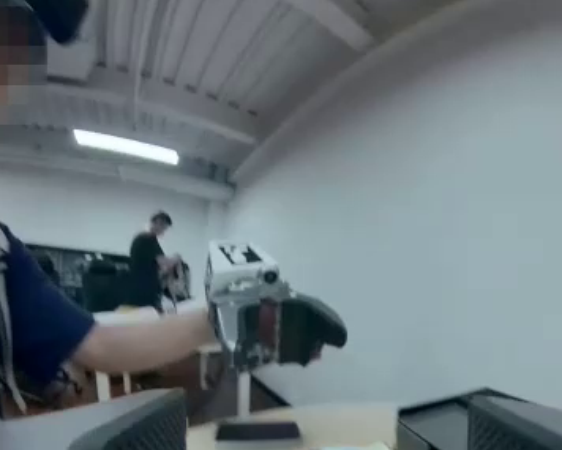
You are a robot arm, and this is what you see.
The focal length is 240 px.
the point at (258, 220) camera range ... 2998 mm
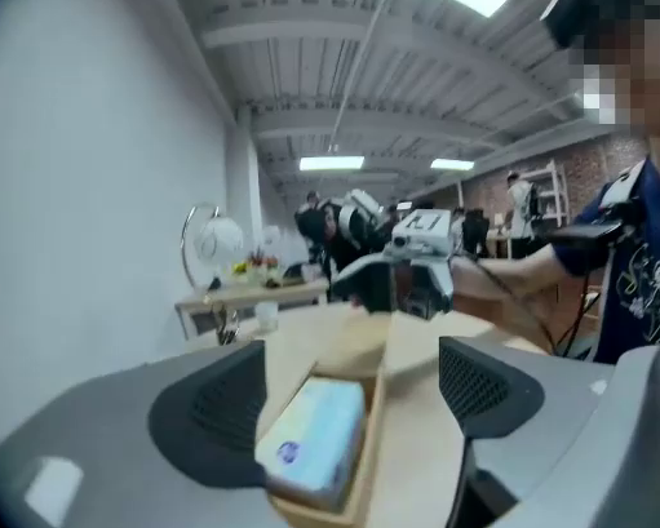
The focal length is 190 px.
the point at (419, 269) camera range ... 244 mm
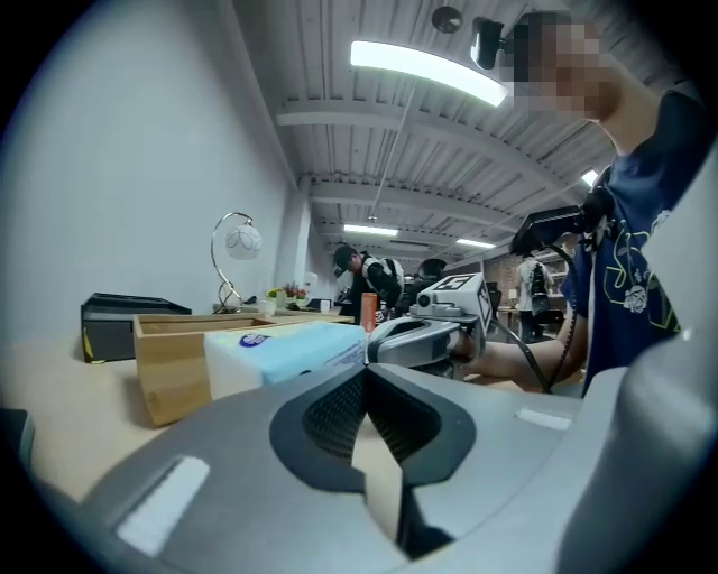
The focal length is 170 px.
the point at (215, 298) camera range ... 1166 mm
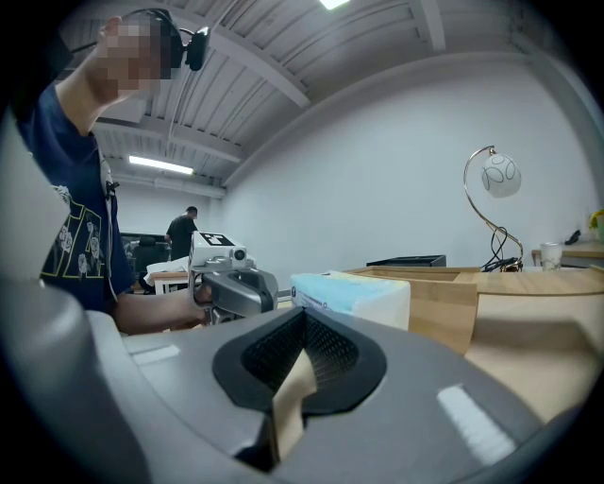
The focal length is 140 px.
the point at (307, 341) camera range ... 98 mm
